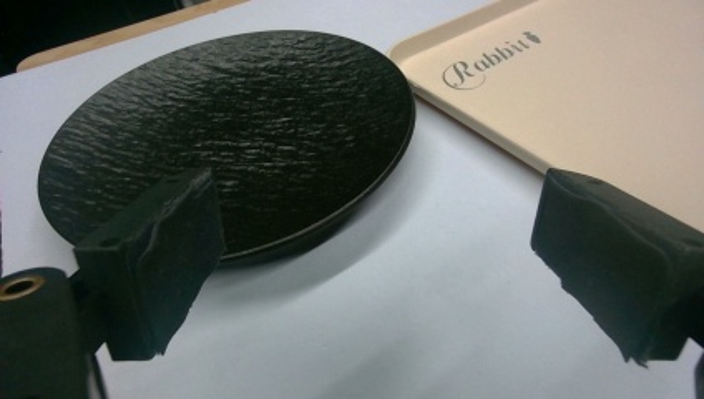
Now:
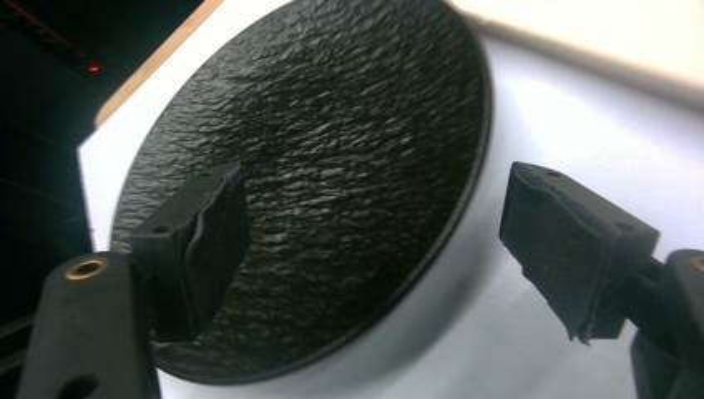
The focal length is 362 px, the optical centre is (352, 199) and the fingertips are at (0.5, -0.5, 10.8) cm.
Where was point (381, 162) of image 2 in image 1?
[328, 148]
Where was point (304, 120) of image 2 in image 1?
[269, 111]
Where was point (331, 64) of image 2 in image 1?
[300, 81]
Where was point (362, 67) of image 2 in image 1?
[325, 89]
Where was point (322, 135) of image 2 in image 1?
[283, 124]
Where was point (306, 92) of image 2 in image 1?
[275, 94]
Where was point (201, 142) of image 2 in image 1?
[166, 104]
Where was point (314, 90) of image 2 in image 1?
[282, 94]
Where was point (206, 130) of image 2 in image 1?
[174, 96]
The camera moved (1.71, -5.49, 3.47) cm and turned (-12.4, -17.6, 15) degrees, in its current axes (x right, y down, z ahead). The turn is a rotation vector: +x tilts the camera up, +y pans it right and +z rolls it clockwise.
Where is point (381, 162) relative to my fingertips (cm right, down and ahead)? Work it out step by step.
In image 1: (328, 148)
Lens distortion: small
Without the rotation = (328, 148) rotated by (12.4, 17.6, -15) degrees = (417, 56)
Parallax in y = 56 - 162 = -106 px
Pixels from centre = 56 - 199 = -143 px
Depth = (focal length · move down - pixels from centre · move ahead) / parallax = (362 · (-5.49) - (-143) · 3.47) / (-106) = (-1987.38 - (-496.21)) / (-106) = -1491.17 / (-106) = 14.1 cm
Right of the camera = (x - centre x) · depth / focal length = (381 - 352) · 14.1 / 362 = 1.1 cm
Down from the camera = (y - centre y) · depth / focal length = (162 - 199) · 14.1 / 362 = -1.4 cm
Offset = (right, down, depth) - fingertips = (1.1, -1.4, 14.1) - (0.5, -0.5, 10.8) = (0.6, -0.9, 3.3) cm
Would closing now pinch that exact spot? no
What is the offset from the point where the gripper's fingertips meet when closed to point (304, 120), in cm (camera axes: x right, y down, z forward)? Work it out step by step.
In image 1: (269, 111)
Lens distortion: small
Without the rotation = (269, 111) rotated by (12.4, 17.6, -15) degrees = (348, 39)
Parallax in y = 39 - 120 = -81 px
Pixels from centre = 39 - 199 = -160 px
Depth = (focal length · move down - pixels from centre · move ahead) / parallax = (362 · (-5.49) - (-160) · 3.47) / (-81) = (-1987.38 - (-555.2)) / (-81) = -1432.18 / (-81) = 17.7 cm
Right of the camera = (x - centre x) · depth / focal length = (304 - 352) · 17.7 / 362 = -2.3 cm
Down from the camera = (y - centre y) · depth / focal length = (120 - 199) · 17.7 / 362 = -3.9 cm
Offset = (right, down, depth) - fingertips = (-2.3, -3.9, 17.7) - (0.5, -0.5, 10.8) = (-2.8, -3.4, 6.9) cm
Would closing now pinch that exact spot? no
